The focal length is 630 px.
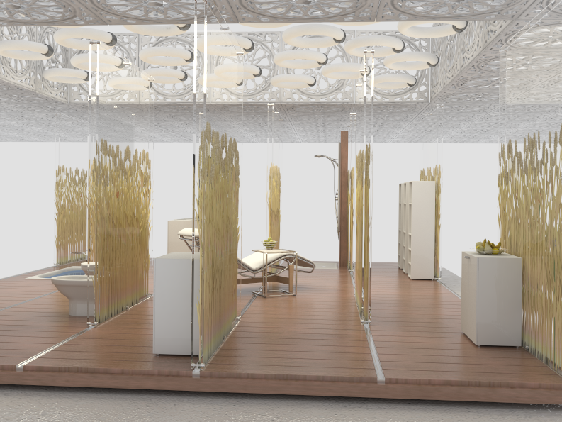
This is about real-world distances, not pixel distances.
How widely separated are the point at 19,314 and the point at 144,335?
5.60ft

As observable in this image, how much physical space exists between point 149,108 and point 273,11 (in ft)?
7.96

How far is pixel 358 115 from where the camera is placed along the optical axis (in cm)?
719

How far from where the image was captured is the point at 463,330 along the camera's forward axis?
18.3 feet

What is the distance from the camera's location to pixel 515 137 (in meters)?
5.32

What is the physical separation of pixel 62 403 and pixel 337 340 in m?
2.24

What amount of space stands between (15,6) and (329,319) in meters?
4.02

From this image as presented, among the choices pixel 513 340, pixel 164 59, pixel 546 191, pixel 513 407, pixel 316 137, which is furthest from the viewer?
pixel 316 137

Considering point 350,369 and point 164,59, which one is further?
point 164,59

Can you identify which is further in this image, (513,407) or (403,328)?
(403,328)

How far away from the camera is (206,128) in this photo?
4324mm

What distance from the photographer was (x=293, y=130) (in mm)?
14753

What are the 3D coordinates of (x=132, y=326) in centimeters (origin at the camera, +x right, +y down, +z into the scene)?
(-136, 106, 576)

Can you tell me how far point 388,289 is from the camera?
834 cm

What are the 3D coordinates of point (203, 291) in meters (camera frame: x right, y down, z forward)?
(-0.53, 0.55, 4.32)

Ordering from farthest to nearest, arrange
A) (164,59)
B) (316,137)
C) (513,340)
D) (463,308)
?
(316,137), (164,59), (463,308), (513,340)

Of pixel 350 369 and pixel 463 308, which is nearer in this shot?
pixel 350 369

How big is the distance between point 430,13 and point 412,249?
4.63 meters

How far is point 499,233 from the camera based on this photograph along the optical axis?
19.0ft

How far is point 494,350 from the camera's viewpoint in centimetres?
501

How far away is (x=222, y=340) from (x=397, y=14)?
10.3 ft

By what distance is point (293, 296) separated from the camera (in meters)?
7.69

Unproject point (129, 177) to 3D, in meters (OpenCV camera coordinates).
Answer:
(-1.59, -0.35, 6.58)
